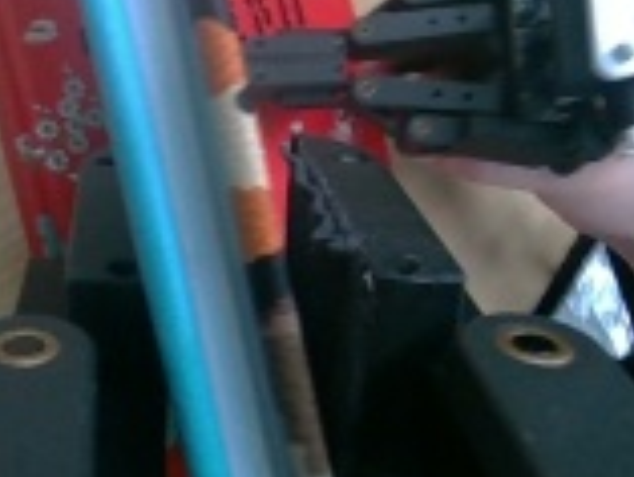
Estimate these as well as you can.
Operator: I'd like to know which is nearer the camera: the spot at (123, 390) or the spot at (62, 86).
Robot: That would be the spot at (123, 390).
Operator: Estimate the real-world distance between the spot at (62, 86) and the spot at (268, 268).
Robot: Close to 21.0 cm.
Operator: Let me check the distance from the spot at (470, 345) to the spot at (333, 280).
Robot: That's roughly 1.7 cm.
Operator: How far away does the spot at (203, 450) sit from the point where this was shot?
Robot: Roughly 7.4 cm.
Operator: Quick one: depth of the spot at (470, 345)?
Robot: Roughly 7.8 cm.
Operator: Checking: how far is the spot at (333, 280) from my camera right now?
Robot: Approximately 8.9 cm.
Operator: Range to the spot at (268, 268)?
Robot: That's 7.5 cm.
Operator: The spot at (397, 357) is how far from the camera?
Robot: The depth is 8.3 cm.
